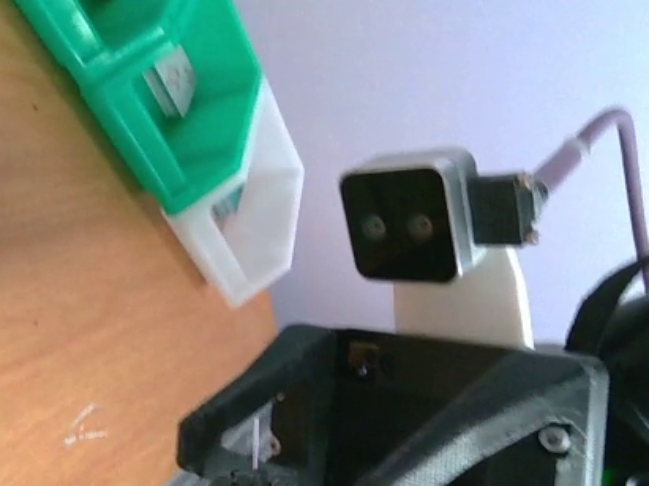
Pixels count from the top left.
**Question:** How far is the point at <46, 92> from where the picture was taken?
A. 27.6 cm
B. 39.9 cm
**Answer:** B.

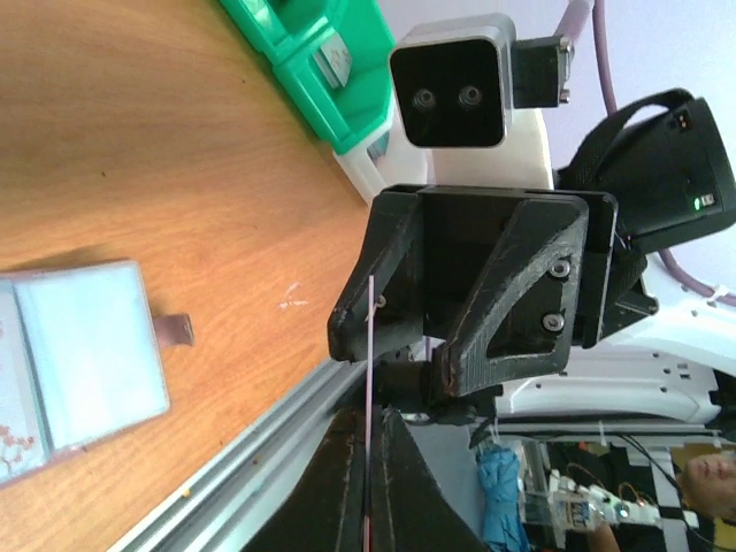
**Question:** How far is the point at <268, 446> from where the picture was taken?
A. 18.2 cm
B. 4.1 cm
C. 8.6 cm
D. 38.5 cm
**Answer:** D.

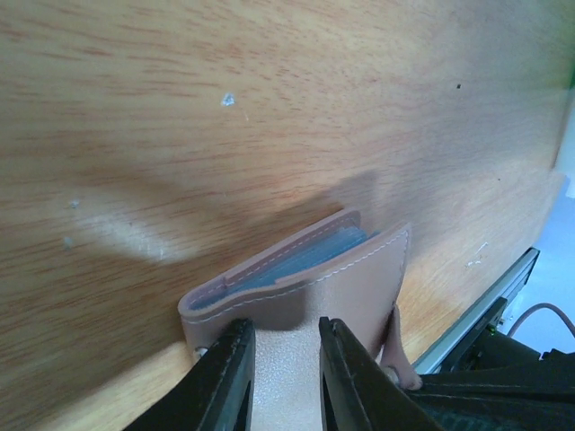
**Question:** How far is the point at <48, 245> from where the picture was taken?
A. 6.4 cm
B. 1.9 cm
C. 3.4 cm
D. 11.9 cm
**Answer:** A.

